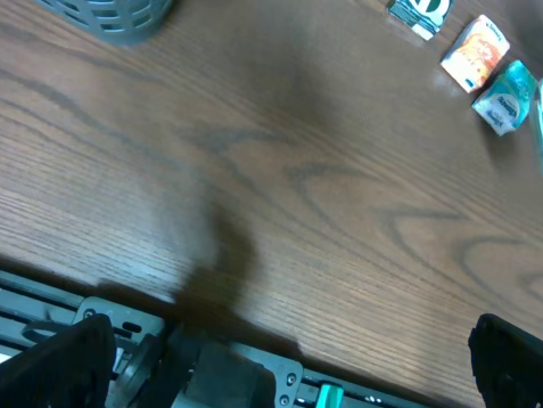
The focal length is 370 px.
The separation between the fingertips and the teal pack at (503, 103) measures 43.9 cm.
